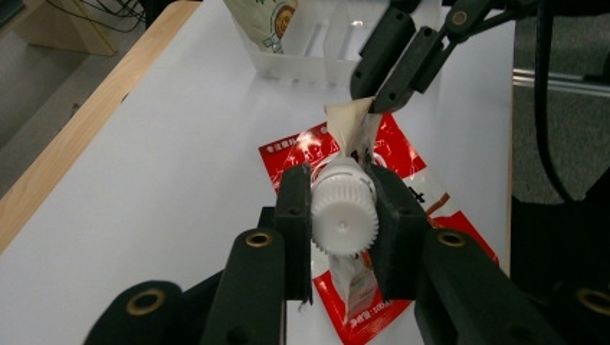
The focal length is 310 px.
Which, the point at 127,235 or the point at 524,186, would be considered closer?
the point at 127,235

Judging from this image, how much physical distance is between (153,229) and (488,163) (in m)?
0.361

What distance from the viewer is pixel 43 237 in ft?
1.128

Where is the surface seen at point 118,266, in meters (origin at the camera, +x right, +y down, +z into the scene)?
(-0.189, 0.097, 0.316)

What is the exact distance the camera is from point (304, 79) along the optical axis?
0.412 m

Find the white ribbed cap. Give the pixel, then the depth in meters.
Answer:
(344,214), 0.084 meters

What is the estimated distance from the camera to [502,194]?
30.3cm

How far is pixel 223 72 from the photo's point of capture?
44.4cm

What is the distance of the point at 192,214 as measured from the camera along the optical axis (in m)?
0.335

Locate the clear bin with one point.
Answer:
(317,43)

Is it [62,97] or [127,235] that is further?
[62,97]

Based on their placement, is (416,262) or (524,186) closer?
(416,262)

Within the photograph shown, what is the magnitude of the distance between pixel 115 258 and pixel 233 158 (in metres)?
0.161

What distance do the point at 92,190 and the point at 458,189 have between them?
0.410 metres

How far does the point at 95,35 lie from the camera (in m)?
1.398

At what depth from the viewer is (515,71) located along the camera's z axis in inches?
45.05

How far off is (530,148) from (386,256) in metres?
1.157

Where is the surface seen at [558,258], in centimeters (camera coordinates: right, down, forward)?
(28.1, 9.5, 34.1)

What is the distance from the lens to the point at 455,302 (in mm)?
54
